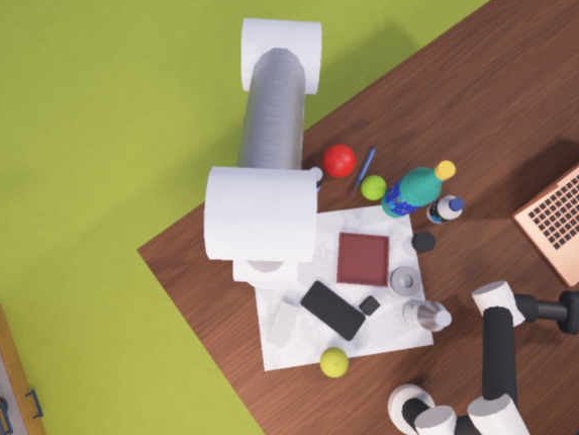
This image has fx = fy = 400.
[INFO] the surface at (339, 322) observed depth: 94 centimeters
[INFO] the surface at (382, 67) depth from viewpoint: 189 centimeters
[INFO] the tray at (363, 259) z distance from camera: 97 centimeters
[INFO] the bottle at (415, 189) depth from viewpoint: 79 centimeters
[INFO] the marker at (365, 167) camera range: 100 centimeters
